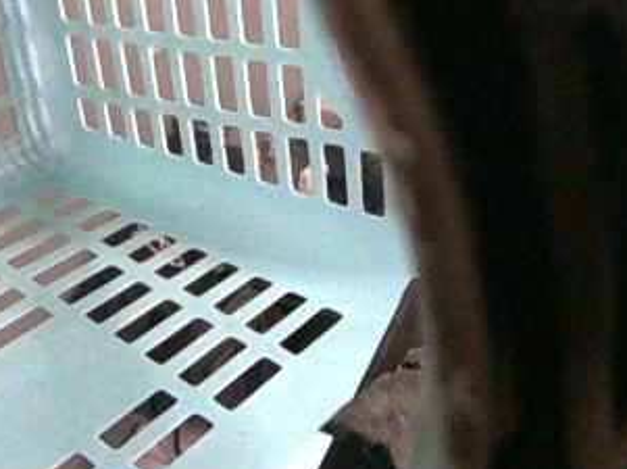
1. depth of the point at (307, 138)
0.281 meters
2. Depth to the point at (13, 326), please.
0.279 meters
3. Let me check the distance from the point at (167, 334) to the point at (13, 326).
0.053 meters
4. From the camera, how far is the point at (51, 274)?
0.298 meters
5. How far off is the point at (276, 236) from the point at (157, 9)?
0.093 meters
